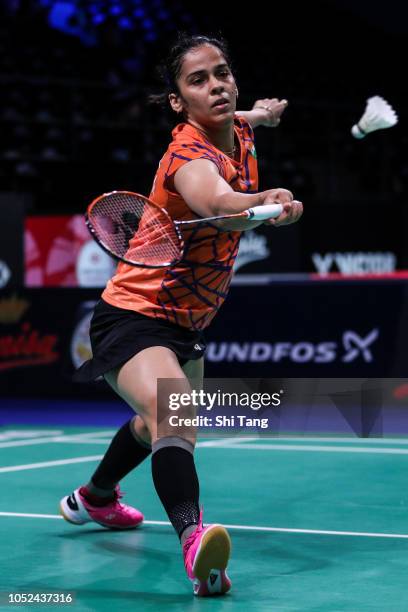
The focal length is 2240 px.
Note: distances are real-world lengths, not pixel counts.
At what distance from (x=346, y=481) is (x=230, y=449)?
229cm

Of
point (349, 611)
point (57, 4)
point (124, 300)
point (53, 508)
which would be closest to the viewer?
point (349, 611)

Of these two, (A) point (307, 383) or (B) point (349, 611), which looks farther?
(A) point (307, 383)

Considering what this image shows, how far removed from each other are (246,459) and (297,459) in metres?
0.27

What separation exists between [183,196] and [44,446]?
6.78m

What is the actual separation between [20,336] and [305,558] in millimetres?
10434

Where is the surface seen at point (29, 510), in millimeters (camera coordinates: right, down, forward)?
(-724, 848, 9305)

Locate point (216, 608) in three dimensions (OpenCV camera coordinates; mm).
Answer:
(35, 842, 6246)

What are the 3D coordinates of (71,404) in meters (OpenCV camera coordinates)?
(-1.03, 0.76, 17.37)

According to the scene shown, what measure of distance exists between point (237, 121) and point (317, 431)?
6.18 m

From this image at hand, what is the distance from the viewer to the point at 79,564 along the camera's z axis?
7.39 meters

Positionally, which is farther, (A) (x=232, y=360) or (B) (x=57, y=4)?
(B) (x=57, y=4)

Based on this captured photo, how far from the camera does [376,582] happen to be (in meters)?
6.78

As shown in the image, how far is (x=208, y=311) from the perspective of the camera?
24.4 feet

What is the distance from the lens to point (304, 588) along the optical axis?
6668 millimetres

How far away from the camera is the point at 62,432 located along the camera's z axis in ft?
48.0

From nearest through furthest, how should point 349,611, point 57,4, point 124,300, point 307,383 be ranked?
point 349,611 < point 124,300 < point 307,383 < point 57,4

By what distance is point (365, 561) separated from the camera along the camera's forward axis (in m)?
7.35

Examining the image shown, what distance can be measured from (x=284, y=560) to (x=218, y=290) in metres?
0.92

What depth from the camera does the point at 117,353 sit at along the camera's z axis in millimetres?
7172

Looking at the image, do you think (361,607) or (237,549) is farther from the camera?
(237,549)

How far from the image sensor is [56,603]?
6.35 meters

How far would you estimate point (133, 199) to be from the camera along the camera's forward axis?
24.0 ft
